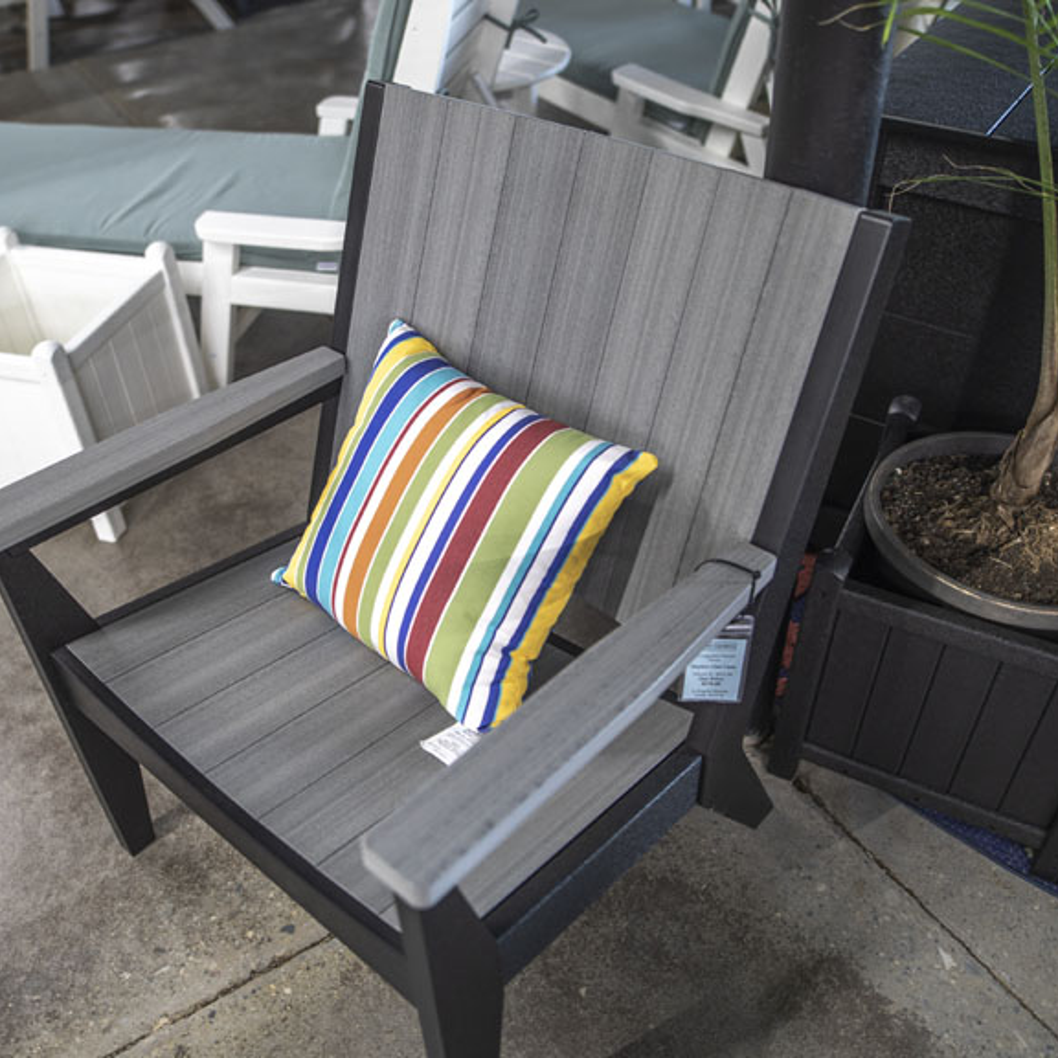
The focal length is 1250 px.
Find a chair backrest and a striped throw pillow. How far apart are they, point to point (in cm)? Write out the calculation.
Chair backrest: pixel (623, 311), depth ~ 132.6 cm
Striped throw pillow: pixel (458, 528), depth ~ 128.5 cm
Offset across the image ~ 28.8 cm
Depth offset = 132.6 - 128.5 = 4.1 cm
Distance = sqrt(offset across the image**2 + depth offset**2) = sqrt(28.8**2 + 4.1**2) = 29.1 cm
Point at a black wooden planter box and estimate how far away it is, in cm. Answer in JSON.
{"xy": [972, 697], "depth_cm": 144.6}
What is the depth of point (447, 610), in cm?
128.8
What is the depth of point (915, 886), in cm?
158.5
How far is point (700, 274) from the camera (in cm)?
126.0
